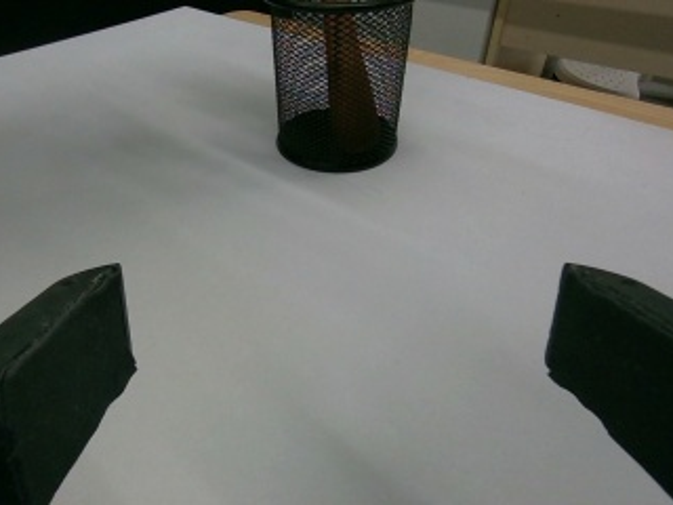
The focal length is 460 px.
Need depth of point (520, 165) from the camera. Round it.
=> 31 cm
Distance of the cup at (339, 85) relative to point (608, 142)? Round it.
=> 20 cm
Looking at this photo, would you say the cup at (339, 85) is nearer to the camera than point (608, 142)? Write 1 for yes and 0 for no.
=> 1
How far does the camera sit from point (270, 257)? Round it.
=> 23 cm
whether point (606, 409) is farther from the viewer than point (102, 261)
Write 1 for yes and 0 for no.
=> 0
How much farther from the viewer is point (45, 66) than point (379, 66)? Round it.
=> 17 cm
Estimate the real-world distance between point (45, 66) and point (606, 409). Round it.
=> 53 cm
